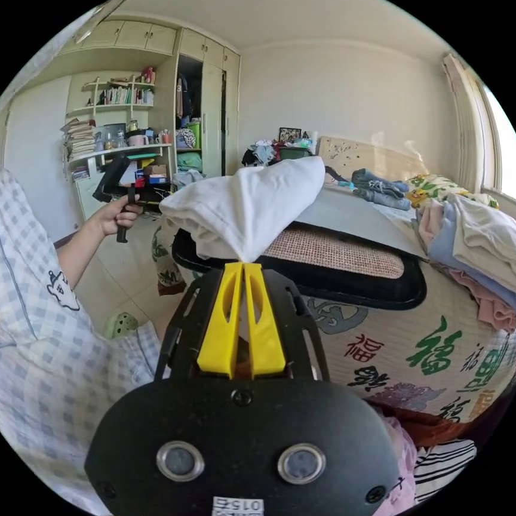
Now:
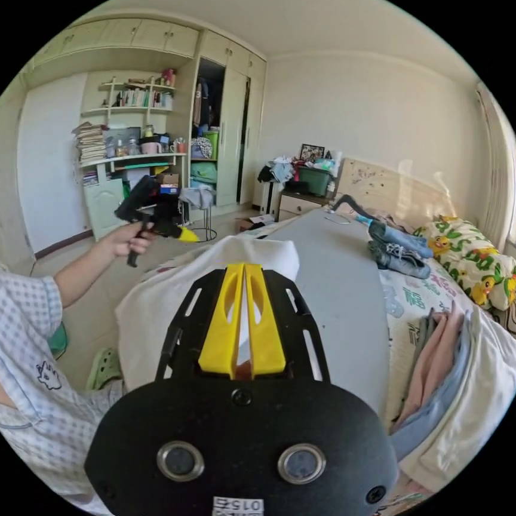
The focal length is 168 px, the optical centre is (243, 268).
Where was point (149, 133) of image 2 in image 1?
[134, 128]
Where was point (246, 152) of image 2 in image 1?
[227, 140]
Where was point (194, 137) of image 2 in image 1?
[178, 128]
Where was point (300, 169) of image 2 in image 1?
[280, 149]
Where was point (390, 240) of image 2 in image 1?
[371, 178]
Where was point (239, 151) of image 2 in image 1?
[221, 140]
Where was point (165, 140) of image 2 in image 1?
[149, 133]
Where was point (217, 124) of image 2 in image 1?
[198, 115]
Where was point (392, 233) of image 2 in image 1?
[370, 173]
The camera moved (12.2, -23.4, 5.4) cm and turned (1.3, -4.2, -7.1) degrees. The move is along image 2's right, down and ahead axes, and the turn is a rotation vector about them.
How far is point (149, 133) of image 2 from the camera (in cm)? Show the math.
Same point in image 1: (134, 128)
Lens distortion: too large to triangulate
Depth ~ 155.6 cm
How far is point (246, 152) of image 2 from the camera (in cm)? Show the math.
Same point in image 1: (227, 140)
Lens distortion: too large to triangulate
Depth ~ 233.2 cm
